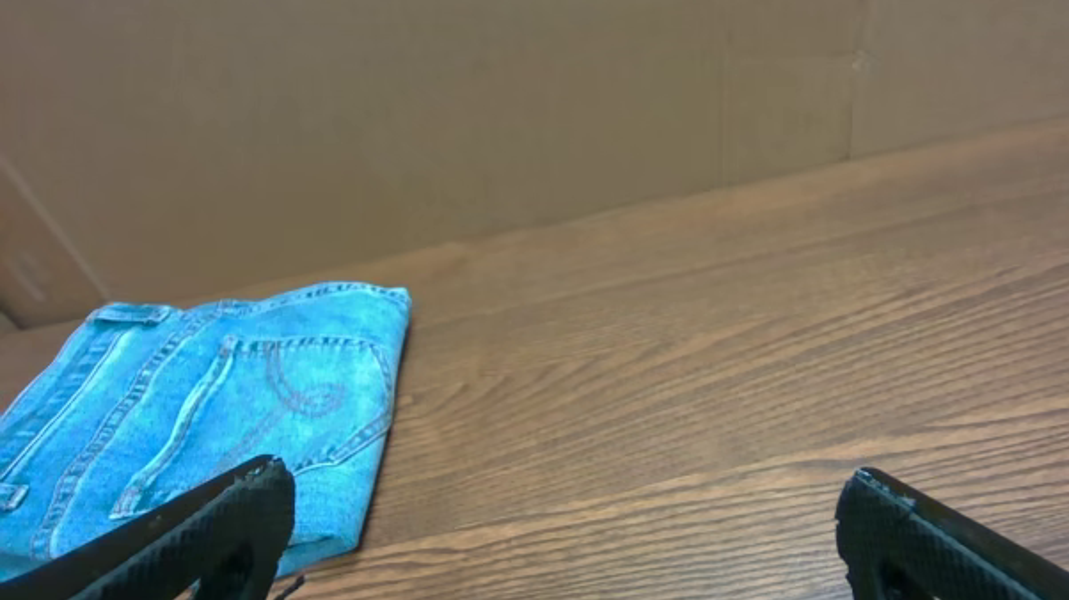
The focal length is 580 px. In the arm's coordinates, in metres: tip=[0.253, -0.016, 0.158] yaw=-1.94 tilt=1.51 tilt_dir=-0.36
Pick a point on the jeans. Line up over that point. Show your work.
Jeans: at (197, 416)
Where the gripper would land: below the image
Gap right in the image: about -0.252 m
Gap up in the image: about 0.200 m
Image right, in the arm's axes = (cos(yaw), sin(yaw)) = (cos(-1.94), sin(-1.94)) = (-0.361, -0.933)
Image up, in the arm's axes = (-sin(yaw), cos(yaw)) = (0.933, -0.361)
Move = gap right * image right + gap up * image up = -0.252 * (-0.361, -0.933) + 0.200 * (0.933, -0.361) = (0.278, 0.163) m
Goal = tip + move = (0.253, -0.016) + (0.278, 0.163) = (0.531, 0.147) m
Distance to move = sqrt(0.278^2 + 0.163^2) = 0.322 m
Lined up already (within 0.02 m)? 0.322 >= 0.02, so no
